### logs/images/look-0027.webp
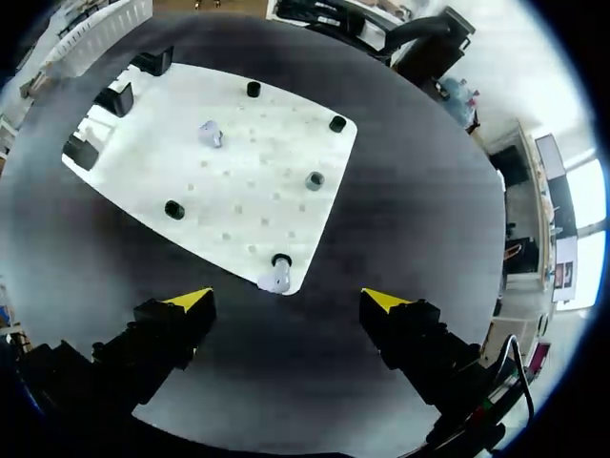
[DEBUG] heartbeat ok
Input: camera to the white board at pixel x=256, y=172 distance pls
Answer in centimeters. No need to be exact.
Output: 14 cm.
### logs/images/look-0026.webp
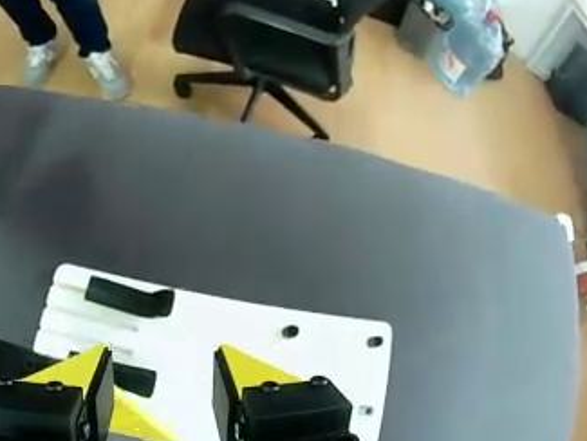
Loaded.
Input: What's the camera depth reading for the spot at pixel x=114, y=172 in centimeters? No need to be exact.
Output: 33 cm.
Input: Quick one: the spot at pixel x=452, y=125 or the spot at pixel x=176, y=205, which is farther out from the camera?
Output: The spot at pixel x=452, y=125.
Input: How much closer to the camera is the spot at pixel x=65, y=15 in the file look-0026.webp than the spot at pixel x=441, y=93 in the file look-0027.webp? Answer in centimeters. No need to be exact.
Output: 19 cm.
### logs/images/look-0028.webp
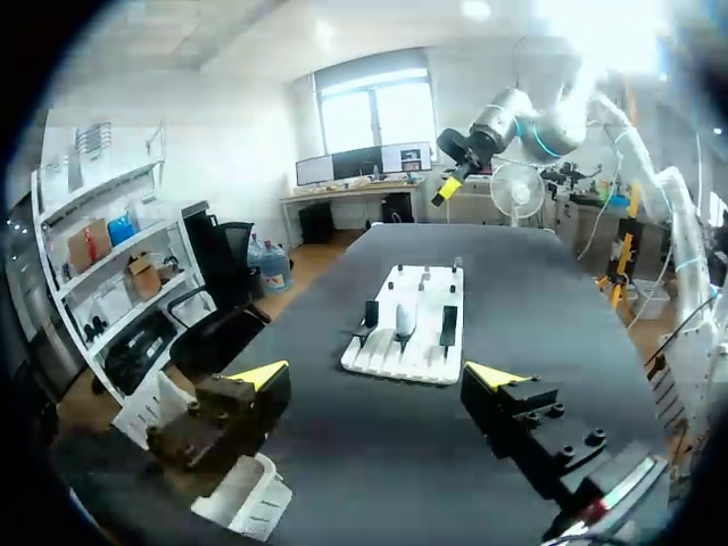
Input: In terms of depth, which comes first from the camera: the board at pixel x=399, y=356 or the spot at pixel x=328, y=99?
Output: The board at pixel x=399, y=356.
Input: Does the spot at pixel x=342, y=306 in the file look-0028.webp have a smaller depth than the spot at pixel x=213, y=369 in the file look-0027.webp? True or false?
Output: False.
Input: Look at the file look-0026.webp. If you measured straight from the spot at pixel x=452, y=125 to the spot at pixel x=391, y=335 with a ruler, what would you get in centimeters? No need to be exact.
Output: 164 cm.
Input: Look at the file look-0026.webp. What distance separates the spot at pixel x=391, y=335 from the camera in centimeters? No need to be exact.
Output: 34 cm.
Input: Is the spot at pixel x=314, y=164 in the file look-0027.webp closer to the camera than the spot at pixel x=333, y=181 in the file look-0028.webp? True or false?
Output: True.
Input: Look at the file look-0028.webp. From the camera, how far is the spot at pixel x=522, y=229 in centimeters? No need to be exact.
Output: 71 cm.
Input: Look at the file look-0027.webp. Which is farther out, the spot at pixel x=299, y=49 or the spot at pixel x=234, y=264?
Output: The spot at pixel x=299, y=49.
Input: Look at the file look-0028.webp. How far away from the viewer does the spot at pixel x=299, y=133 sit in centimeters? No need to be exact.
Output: 294 cm.
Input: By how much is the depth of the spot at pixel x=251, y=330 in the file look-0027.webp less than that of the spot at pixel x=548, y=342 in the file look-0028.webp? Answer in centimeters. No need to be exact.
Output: 15 cm.
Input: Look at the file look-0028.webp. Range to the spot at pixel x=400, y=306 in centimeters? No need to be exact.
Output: 31 cm.
